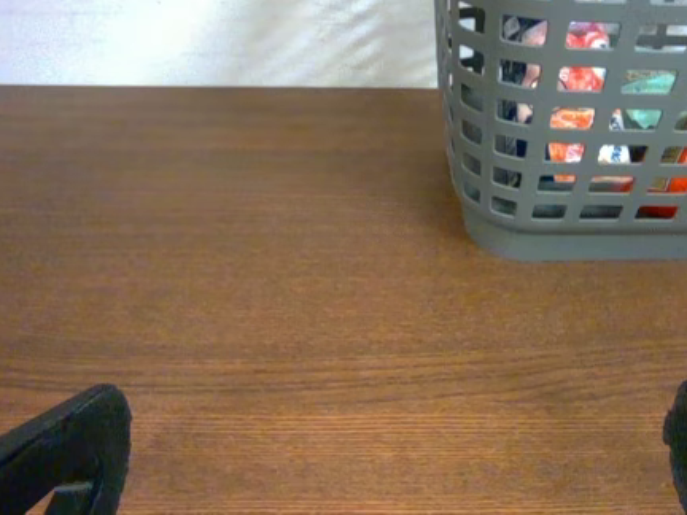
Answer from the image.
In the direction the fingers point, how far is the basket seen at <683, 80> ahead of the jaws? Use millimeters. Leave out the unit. 200
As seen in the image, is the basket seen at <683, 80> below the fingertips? no
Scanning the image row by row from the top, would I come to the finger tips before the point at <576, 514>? yes
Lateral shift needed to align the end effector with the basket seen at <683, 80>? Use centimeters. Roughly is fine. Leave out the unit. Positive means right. +14
